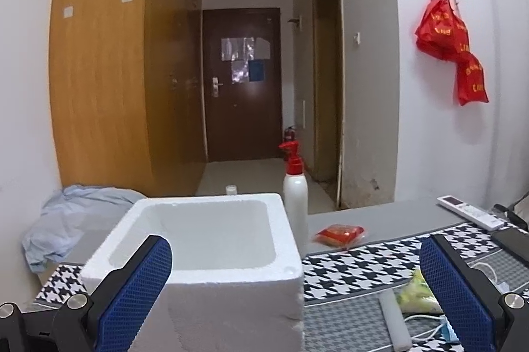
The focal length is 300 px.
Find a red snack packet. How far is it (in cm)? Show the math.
Pixel: (340, 235)
Edges: (318, 233), (359, 238)
Apparent size = sqrt((359 - 318)^2 + (238 - 233)^2) = 41 px
Physical size: about 7.7 cm
Depth = focal length * physical size / apparent size = 300 * 7.7 / 41 = 56.3 cm
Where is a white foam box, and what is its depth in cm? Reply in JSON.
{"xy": [223, 328], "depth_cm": 20.1}
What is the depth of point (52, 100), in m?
1.200
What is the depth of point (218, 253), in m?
0.353
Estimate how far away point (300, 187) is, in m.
0.474
